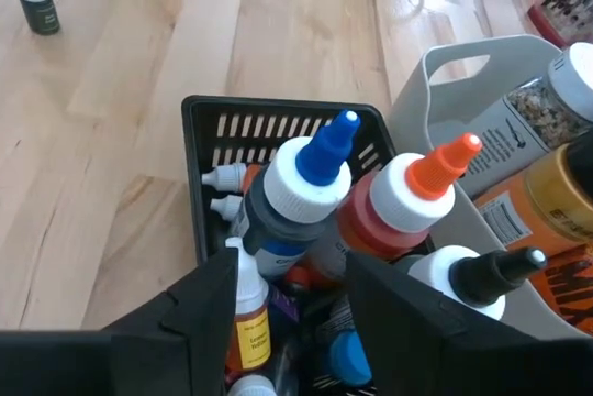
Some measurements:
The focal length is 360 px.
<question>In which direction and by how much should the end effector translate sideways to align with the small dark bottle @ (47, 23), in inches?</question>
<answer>About 6.1 in left, I think.</answer>
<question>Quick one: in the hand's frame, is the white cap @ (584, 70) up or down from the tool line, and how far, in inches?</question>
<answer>You'd move 2.1 in up.</answer>
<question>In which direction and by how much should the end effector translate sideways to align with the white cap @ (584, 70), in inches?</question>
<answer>About 5.8 in right, I think.</answer>
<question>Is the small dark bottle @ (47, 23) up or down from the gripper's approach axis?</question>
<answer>Shift up.</answer>
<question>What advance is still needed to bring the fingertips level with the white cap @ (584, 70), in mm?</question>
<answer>Still 92 mm.</answer>
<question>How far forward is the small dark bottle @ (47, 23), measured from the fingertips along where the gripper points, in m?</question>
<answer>Around 0.162 m to go.</answer>
